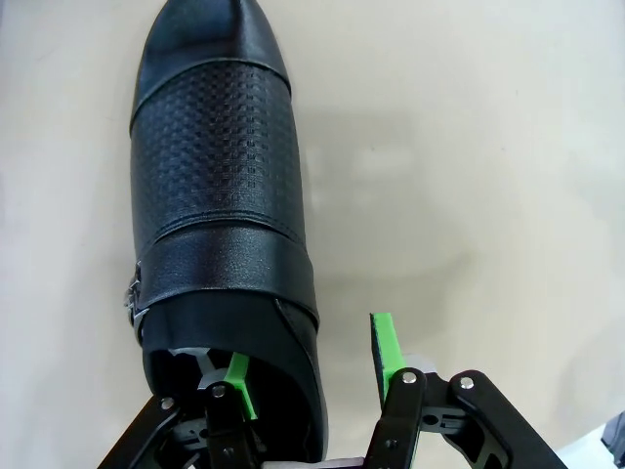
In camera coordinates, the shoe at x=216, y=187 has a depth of 0.122m.
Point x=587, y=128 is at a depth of 0.194m.
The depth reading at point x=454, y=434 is 0.095m.
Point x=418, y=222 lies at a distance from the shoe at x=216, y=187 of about 0.123m.
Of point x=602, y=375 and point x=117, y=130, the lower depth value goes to point x=117, y=130.
